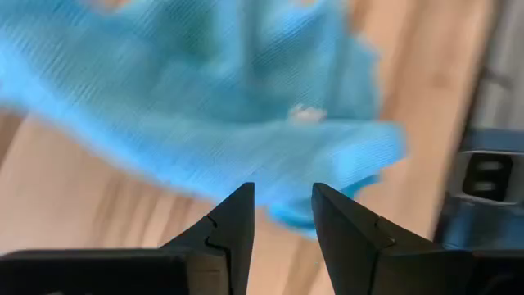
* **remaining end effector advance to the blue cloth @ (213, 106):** 7.2 centimeters
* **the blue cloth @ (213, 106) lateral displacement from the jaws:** Left by 4.3 centimeters
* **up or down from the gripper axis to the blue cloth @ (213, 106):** Up
